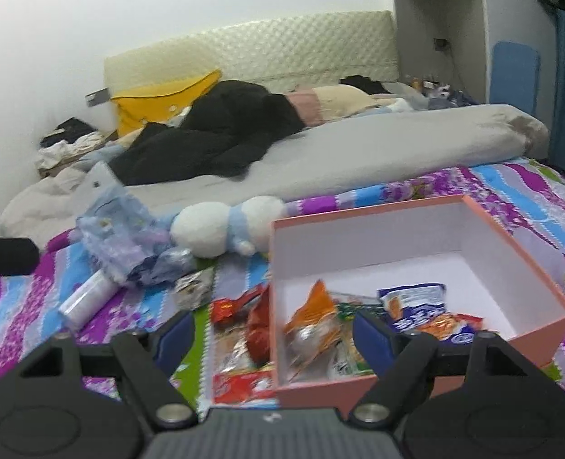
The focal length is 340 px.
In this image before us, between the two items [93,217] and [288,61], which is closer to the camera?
[93,217]

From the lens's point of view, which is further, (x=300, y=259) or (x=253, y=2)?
(x=253, y=2)

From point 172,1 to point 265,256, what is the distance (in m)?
1.866

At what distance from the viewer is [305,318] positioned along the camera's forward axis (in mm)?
429

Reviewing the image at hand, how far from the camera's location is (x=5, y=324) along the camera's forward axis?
53.0 centimetres

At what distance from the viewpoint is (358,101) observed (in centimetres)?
126.6

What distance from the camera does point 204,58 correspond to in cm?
178.5

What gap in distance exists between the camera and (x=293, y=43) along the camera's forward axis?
1800mm

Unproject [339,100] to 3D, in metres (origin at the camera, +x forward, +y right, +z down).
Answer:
(1.273, 0.230, -0.517)

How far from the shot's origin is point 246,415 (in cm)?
5.5

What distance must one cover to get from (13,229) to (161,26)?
1553 millimetres

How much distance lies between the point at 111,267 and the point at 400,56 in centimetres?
212.0

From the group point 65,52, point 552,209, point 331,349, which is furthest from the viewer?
point 65,52

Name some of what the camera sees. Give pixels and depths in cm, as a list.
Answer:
- orange packet [312, 318]: 42.5 cm
- blue-and-white packet [416, 307]: 44.1 cm

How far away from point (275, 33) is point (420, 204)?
1692mm

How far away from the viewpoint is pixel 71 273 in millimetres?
649

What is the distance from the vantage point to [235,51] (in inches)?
70.45

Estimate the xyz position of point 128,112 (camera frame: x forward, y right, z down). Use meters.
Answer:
(1.729, -0.887, -0.685)
